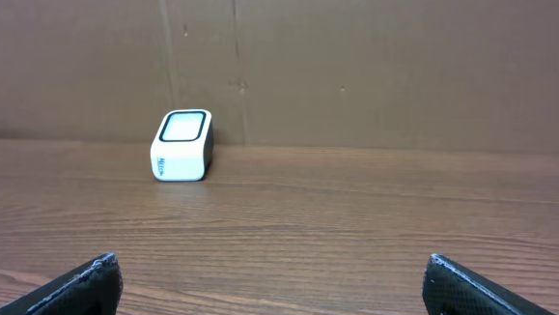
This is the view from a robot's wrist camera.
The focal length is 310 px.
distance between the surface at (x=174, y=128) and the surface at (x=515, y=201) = 547 mm
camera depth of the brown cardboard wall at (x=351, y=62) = 574 mm
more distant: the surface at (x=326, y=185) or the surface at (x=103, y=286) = the surface at (x=326, y=185)
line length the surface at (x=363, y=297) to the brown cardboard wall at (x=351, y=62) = 410 mm
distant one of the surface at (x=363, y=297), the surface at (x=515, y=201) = the surface at (x=515, y=201)
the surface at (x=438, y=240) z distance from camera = 385 mm
